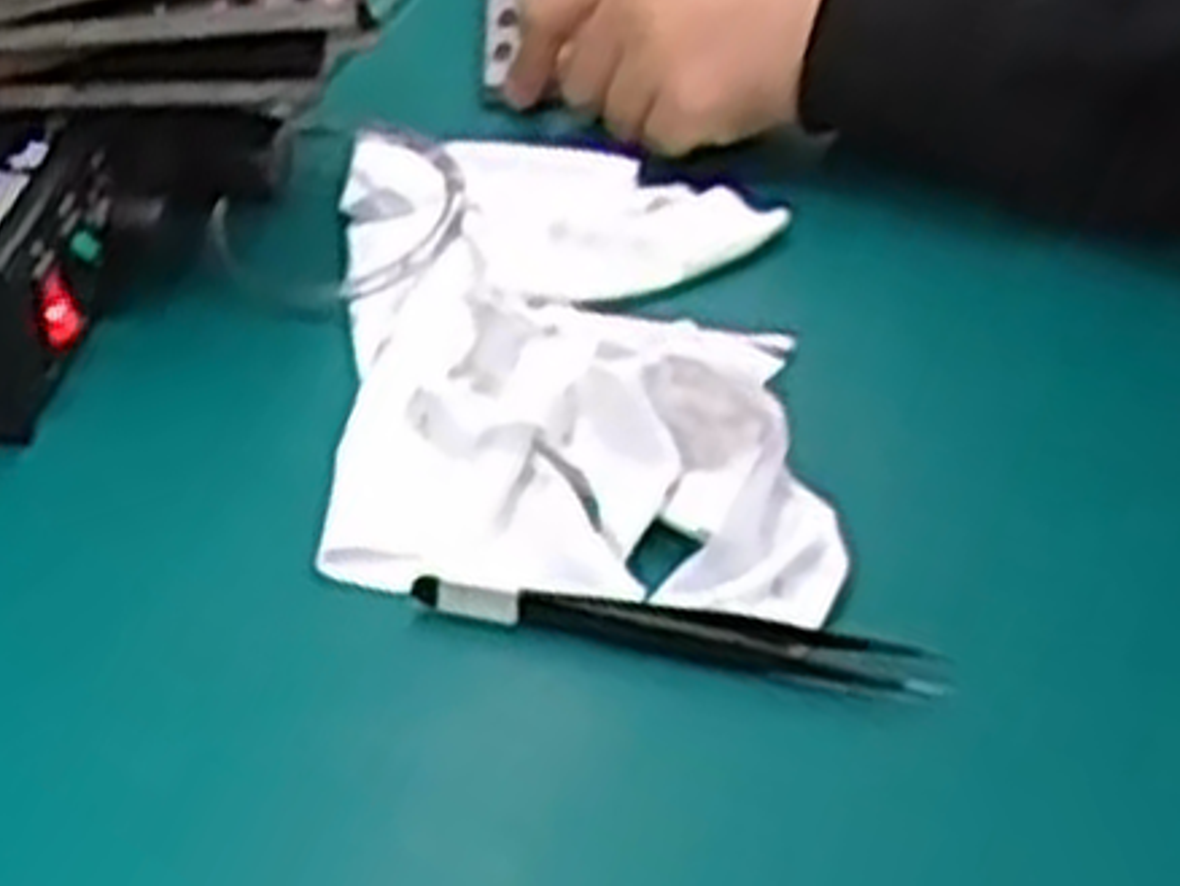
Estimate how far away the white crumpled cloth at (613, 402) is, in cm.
59.4
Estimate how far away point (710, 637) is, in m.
0.510
